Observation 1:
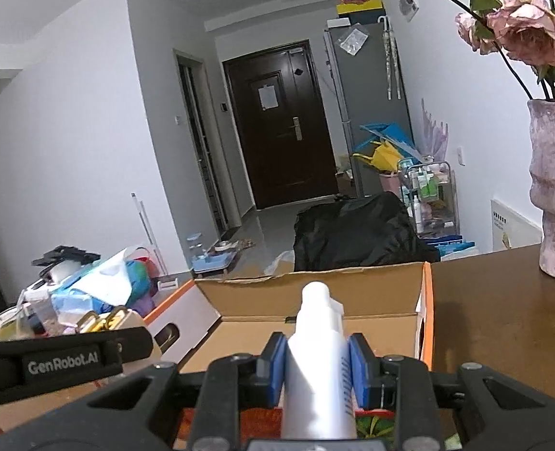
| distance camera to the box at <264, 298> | 0.47 metres |
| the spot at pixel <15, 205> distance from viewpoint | 2.94 metres |
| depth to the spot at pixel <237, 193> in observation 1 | 4.31 metres |
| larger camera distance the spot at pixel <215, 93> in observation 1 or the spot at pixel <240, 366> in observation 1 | the spot at pixel <215, 93> in observation 1 |
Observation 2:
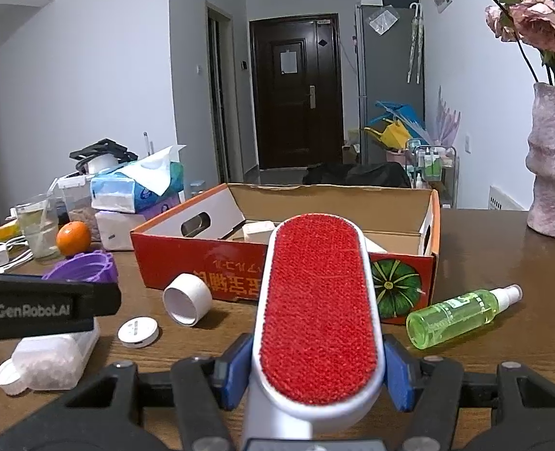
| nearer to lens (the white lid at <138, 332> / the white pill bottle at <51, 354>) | the white pill bottle |
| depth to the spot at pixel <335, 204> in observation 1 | 1.52 metres |
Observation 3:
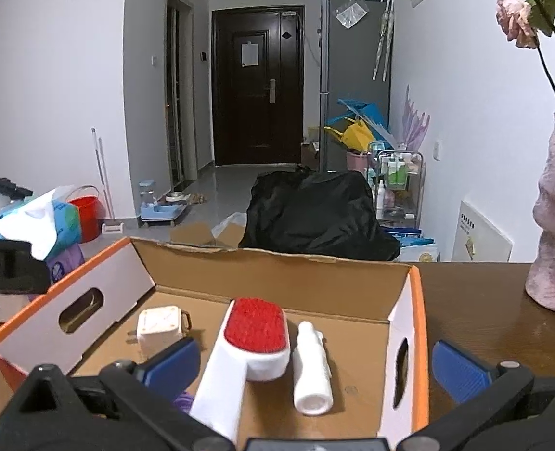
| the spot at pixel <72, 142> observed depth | 2.43 metres |
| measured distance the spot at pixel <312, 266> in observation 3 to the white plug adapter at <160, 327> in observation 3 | 0.16 metres |
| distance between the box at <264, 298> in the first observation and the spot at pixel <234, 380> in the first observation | 0.39 metres |
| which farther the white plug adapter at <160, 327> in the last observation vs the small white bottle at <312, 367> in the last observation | the white plug adapter |
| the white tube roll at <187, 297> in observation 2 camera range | 0.33 metres |
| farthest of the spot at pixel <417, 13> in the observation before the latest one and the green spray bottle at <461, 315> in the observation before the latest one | the spot at pixel <417, 13> in the observation before the latest one |
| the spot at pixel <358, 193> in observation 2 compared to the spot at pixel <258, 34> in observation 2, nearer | the spot at pixel <358, 193> in observation 2 |
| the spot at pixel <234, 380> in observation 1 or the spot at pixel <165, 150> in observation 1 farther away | the spot at pixel <165, 150> in observation 1 |
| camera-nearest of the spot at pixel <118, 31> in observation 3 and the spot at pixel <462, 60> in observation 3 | the spot at pixel <462, 60> in observation 3 |
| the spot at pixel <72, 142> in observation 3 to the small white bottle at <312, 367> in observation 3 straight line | 2.84 metres |
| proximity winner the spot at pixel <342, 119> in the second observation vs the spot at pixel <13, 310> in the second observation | the spot at pixel <13, 310> in the second observation |
